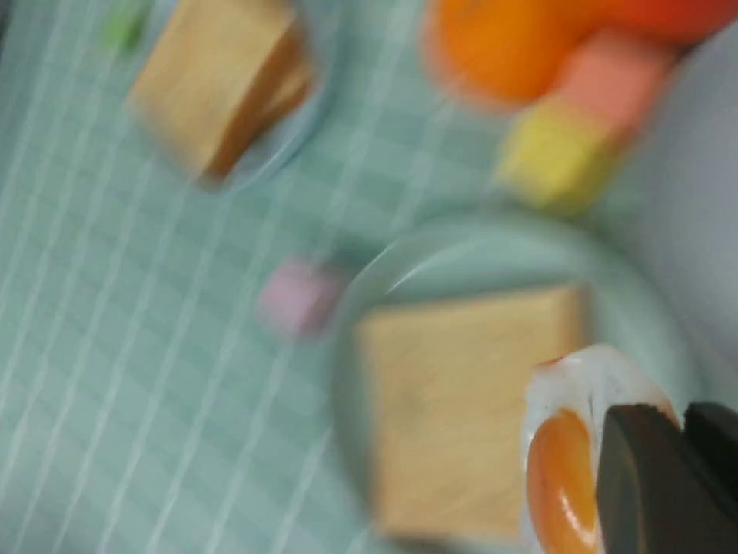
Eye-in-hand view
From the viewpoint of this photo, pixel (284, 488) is 0.42 m away.
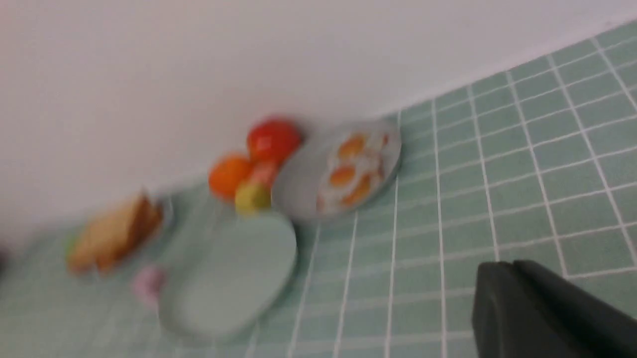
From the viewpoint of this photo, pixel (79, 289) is 0.72 m away.
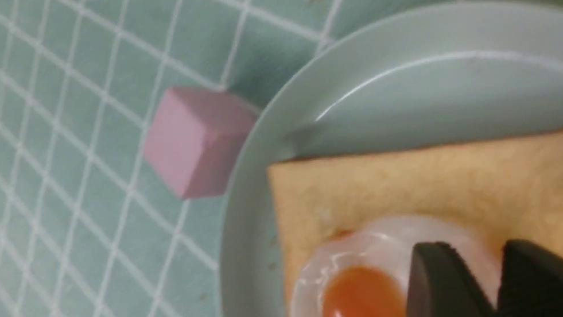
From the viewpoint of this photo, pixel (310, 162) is 0.19 m away.
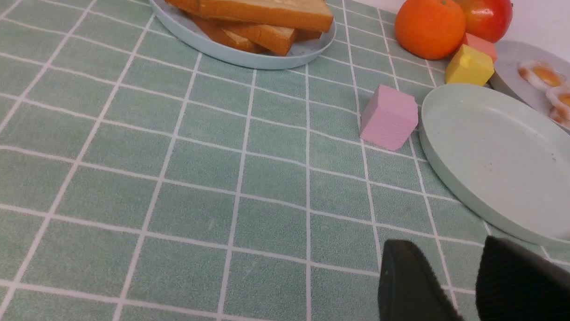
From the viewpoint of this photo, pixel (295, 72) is 0.40 m away.
